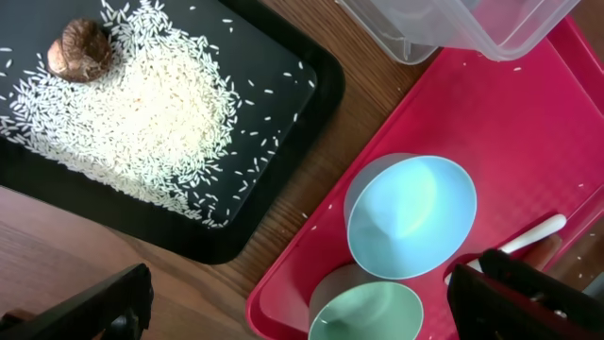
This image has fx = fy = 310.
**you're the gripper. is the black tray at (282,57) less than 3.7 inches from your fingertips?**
no

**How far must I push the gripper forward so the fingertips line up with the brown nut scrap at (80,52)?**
Still 12.6 centimeters.

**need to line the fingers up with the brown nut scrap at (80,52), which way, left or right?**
Looks like left.

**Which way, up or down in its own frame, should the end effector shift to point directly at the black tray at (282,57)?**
Go up.

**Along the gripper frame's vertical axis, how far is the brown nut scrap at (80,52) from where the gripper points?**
Shift 5.6 centimeters up.

